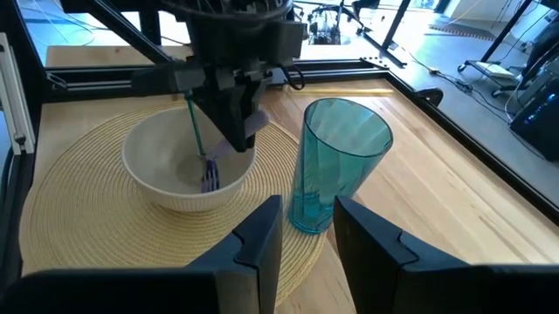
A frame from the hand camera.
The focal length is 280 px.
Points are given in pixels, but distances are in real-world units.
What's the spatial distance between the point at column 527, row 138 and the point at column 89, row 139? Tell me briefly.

About 3.141 meters apart.

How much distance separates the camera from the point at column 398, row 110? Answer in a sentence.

The point at column 398, row 110 sits about 0.644 meters away.

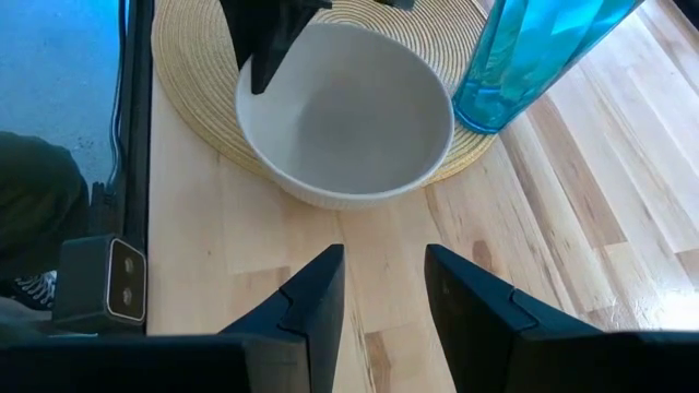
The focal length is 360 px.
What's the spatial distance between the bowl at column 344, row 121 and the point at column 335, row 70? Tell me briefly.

About 0.042 meters apart.

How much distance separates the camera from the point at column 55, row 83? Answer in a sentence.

The point at column 55, row 83 sits about 1.218 meters away.

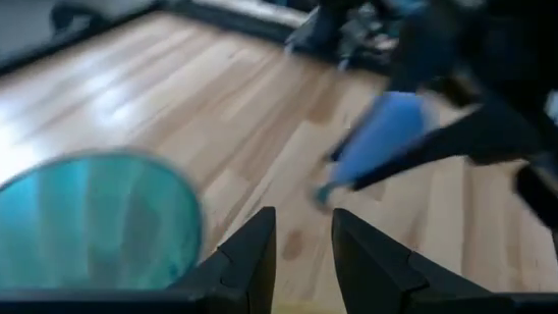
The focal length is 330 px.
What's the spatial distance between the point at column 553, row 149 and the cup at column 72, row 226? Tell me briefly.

About 0.226 meters apart.

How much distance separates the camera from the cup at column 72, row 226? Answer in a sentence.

The cup at column 72, row 226 sits about 0.160 meters away.

